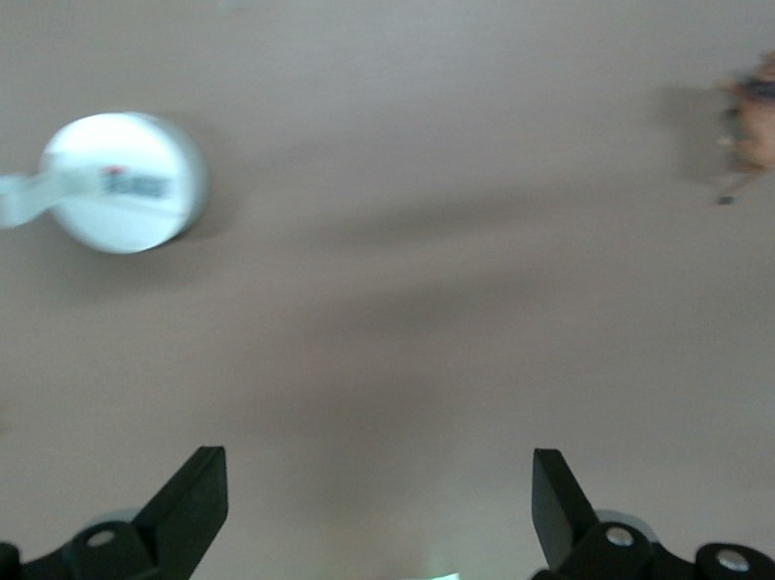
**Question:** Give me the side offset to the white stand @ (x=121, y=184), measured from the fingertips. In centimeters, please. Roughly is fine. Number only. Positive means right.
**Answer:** -24

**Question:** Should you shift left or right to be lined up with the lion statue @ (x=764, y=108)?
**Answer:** right

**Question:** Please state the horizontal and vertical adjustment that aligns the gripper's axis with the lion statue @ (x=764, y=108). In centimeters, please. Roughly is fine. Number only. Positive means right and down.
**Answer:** (29, -16)

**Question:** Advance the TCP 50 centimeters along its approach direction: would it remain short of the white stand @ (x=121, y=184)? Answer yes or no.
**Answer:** no

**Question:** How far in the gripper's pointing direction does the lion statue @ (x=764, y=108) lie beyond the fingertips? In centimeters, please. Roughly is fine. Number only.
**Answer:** 27

